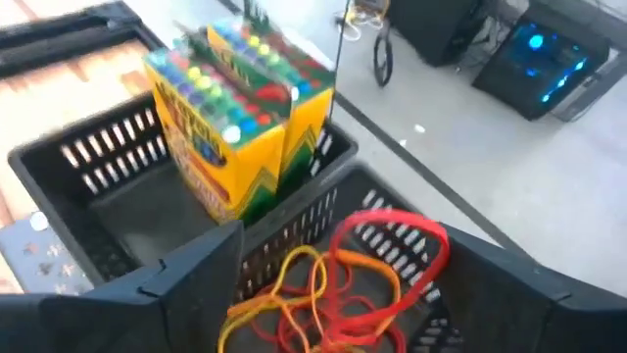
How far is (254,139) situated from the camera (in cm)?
13.1

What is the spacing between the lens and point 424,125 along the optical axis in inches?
70.81

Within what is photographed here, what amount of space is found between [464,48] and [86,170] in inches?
95.90

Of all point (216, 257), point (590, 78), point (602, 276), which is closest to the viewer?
point (216, 257)

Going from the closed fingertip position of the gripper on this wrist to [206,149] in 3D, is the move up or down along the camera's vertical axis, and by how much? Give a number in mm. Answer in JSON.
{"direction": "up", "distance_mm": 32}

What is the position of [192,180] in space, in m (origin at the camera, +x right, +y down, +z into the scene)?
(-0.075, 0.001, 0.200)

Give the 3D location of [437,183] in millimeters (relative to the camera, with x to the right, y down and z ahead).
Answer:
(627, 26, 1572)

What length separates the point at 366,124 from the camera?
1713mm

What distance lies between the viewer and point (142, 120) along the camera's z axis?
0.641ft

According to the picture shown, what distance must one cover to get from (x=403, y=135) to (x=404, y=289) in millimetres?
1596

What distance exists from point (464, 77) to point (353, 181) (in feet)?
7.557

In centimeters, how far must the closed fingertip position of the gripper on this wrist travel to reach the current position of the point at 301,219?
7.0

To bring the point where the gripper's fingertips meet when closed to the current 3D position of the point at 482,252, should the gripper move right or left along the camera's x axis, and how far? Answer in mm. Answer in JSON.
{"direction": "right", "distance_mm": 33}

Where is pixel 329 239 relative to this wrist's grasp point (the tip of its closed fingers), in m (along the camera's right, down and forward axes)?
(0.002, 0.023, 0.108)

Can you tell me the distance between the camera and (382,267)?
209mm

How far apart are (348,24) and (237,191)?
2383 mm

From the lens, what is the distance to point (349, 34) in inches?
84.94

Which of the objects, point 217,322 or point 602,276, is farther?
point 602,276

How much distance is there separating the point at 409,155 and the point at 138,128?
1.571 meters

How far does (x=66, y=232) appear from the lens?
0.141 meters

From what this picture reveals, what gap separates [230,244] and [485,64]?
8.139 ft

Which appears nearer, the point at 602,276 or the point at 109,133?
the point at 109,133

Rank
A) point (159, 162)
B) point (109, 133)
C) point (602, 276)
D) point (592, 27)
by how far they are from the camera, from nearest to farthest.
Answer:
1. point (109, 133)
2. point (159, 162)
3. point (602, 276)
4. point (592, 27)

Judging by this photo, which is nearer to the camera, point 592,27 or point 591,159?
point 592,27

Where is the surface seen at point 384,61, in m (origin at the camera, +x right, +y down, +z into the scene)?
(0.447, -0.716, 1.932)

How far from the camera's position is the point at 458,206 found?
151.8 cm

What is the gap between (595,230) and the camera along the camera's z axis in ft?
5.289
